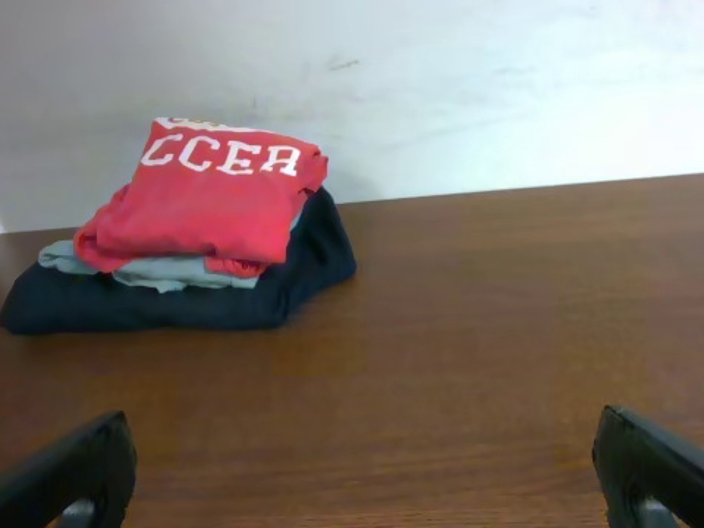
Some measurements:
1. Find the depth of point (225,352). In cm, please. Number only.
38.9
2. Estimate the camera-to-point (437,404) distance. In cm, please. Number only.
31.5
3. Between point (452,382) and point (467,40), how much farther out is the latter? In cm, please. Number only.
19.2
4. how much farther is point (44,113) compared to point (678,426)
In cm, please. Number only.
32.2
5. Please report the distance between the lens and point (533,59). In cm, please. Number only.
52.8
